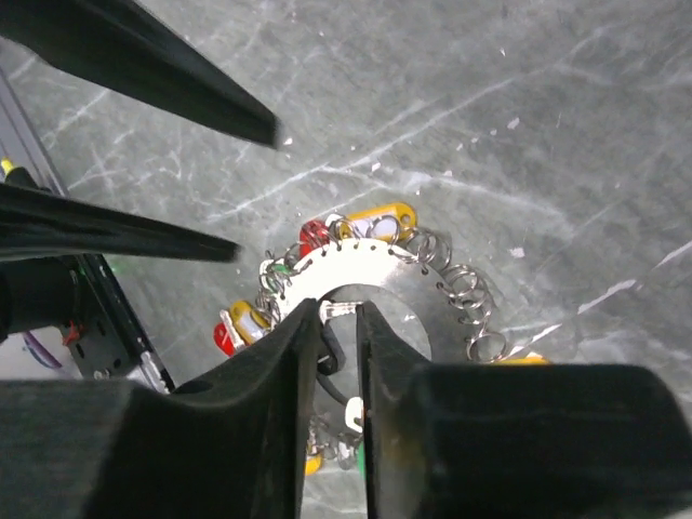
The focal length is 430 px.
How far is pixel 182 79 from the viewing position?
0.09m

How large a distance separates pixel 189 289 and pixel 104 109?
18.1 cm

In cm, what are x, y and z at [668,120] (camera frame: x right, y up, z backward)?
(15.0, 6.5, -20.0)

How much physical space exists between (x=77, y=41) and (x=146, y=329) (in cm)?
33.1

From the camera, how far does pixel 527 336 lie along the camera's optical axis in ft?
0.77

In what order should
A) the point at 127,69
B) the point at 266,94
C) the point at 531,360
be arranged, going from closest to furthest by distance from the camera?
the point at 127,69, the point at 531,360, the point at 266,94

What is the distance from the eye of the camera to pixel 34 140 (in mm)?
414

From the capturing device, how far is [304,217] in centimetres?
29.0

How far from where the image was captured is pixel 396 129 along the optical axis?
0.26 m

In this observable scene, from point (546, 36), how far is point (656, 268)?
0.13m

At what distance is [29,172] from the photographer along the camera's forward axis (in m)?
0.42

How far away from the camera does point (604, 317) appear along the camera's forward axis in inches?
8.56

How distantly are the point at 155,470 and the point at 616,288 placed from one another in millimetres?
231

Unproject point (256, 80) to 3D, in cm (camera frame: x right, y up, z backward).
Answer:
(-6.9, 12.4, -29.9)

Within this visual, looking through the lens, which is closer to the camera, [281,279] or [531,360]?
[531,360]

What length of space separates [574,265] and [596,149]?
0.196ft

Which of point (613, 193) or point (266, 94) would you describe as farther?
point (266, 94)

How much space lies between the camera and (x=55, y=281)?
362mm

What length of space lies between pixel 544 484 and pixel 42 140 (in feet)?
1.68

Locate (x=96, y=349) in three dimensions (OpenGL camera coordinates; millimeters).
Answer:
(-232, -84, -380)

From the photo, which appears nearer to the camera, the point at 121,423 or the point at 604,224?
the point at 121,423

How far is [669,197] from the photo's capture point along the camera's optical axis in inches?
7.97

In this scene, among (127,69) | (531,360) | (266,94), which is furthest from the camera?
(266,94)
